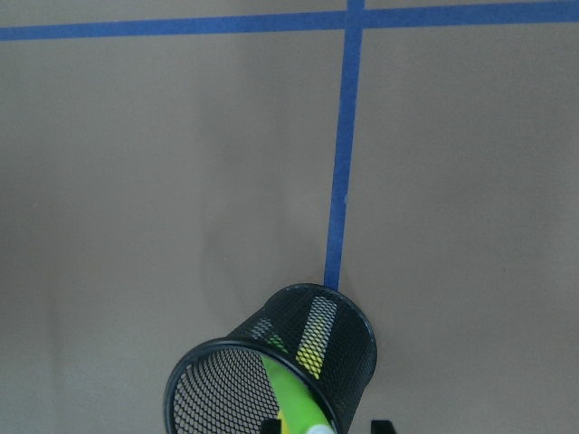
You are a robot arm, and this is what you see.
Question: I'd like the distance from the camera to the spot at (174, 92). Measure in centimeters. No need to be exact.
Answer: 28

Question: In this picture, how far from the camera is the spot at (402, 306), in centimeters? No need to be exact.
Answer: 25

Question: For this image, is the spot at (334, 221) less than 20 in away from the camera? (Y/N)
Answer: Y

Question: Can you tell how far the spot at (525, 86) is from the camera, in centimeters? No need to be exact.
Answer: 21

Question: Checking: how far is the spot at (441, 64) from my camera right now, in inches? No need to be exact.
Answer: 9

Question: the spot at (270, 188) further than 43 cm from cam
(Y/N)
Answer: N

